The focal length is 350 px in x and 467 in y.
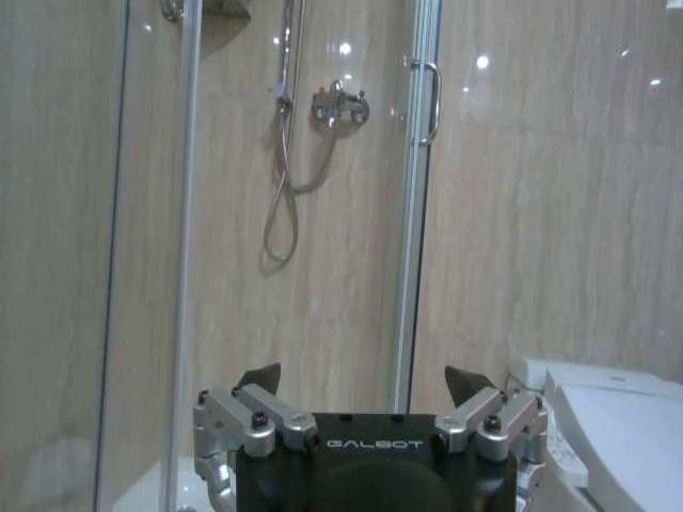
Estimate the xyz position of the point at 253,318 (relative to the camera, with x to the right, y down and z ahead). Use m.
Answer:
(-0.327, 0.162, 1.239)

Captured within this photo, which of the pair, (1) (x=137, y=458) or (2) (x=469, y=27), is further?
(2) (x=469, y=27)

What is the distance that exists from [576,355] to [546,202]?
415mm

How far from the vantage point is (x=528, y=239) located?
1222 millimetres

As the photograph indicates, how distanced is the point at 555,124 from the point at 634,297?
20.73 inches

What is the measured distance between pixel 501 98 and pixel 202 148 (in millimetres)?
1058

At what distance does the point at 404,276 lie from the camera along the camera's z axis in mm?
845

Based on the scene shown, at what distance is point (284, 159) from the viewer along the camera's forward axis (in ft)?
4.071

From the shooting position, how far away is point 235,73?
125.5 centimetres

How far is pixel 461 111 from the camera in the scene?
123.5 centimetres

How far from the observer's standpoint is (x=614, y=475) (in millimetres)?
722

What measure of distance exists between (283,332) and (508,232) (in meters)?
0.834

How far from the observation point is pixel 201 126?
1.233m

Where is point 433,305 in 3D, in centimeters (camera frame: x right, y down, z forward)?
(30.9, 12.8, 123.1)

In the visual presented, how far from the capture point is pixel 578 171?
1.221m

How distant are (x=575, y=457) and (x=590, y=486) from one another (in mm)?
49

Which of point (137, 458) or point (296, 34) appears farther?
point (296, 34)

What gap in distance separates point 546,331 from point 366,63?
0.949 metres

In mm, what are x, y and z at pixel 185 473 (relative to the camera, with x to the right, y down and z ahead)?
(-533, 538, 1153)

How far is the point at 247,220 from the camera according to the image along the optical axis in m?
1.243
